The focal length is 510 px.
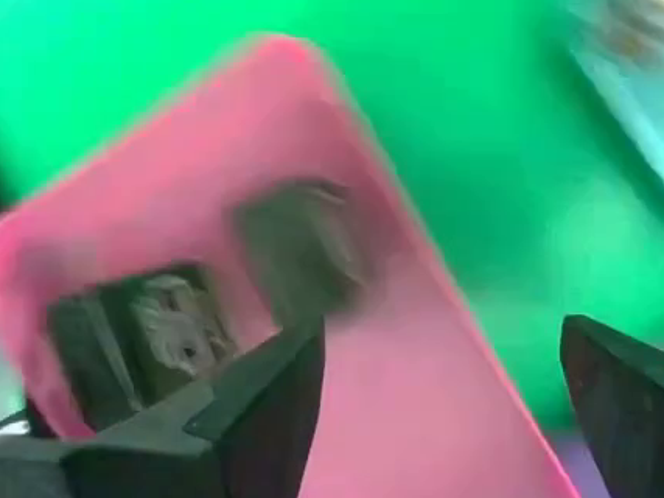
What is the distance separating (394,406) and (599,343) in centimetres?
19.9

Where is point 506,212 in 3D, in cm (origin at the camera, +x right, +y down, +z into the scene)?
(8.8, -1.8, 24.5)

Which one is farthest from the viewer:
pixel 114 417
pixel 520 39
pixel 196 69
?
pixel 196 69

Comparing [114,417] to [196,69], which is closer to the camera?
[114,417]

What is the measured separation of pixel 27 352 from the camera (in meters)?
0.242

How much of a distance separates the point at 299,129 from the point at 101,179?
9.4 cm

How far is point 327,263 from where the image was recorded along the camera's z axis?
0.202 m

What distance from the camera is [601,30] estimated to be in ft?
0.670

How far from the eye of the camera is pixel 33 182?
0.997ft

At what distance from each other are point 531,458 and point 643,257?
12.0cm

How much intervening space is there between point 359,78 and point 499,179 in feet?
0.287

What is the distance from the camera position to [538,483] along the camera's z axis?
25.6cm

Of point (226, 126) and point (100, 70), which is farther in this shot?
point (100, 70)

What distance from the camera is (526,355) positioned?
0.820 ft

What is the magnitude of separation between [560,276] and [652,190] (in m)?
0.061

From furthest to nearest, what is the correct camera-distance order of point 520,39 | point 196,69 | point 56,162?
point 56,162 > point 196,69 > point 520,39

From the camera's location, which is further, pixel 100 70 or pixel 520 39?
pixel 100 70

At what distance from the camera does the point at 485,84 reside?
0.241 meters

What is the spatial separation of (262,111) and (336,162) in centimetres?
4.4

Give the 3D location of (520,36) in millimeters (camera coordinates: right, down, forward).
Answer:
(92, -104, 235)

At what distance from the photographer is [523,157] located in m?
0.241

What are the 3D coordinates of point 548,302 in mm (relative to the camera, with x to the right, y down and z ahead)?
(110, 27, 245)

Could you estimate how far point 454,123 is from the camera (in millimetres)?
247
